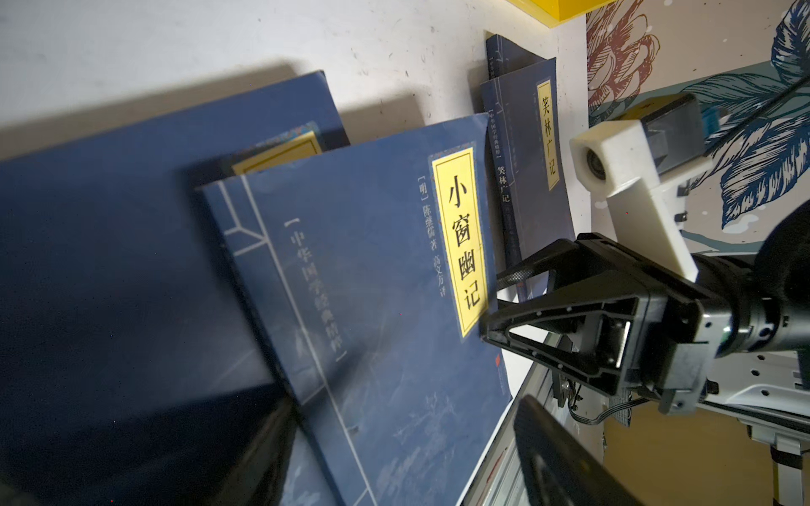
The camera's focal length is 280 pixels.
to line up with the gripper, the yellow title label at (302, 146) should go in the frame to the right.
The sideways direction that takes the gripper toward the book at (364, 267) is left.
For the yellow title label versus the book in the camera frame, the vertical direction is up.
